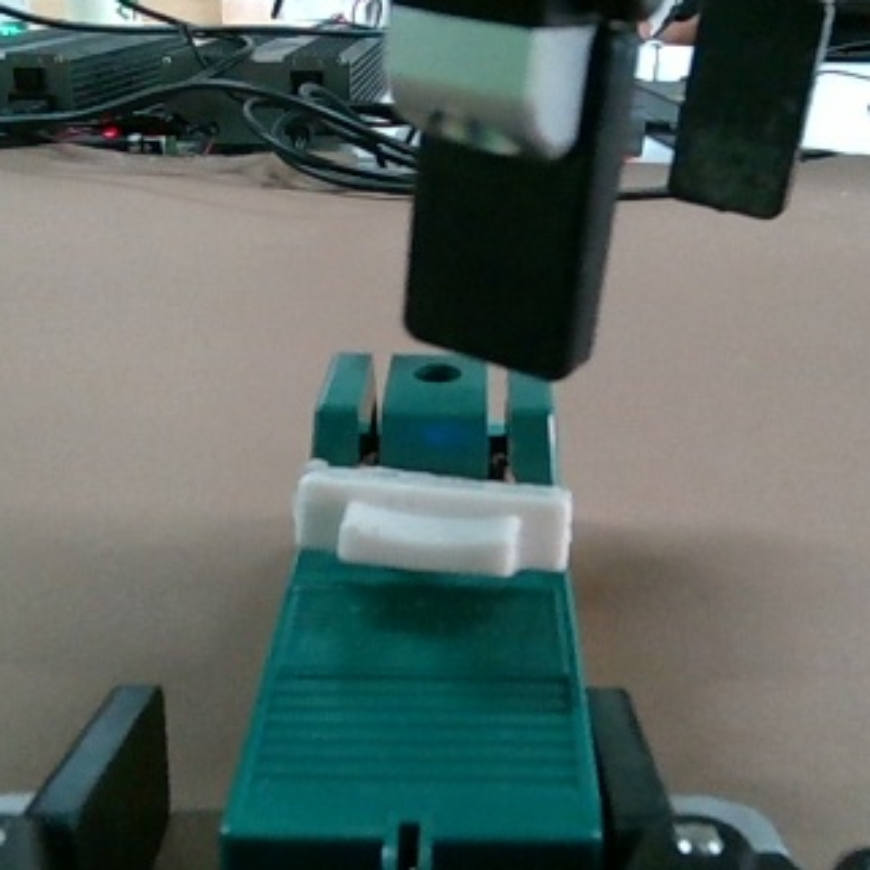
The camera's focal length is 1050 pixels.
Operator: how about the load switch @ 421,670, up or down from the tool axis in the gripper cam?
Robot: up
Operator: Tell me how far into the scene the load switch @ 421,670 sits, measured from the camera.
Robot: around 14 cm
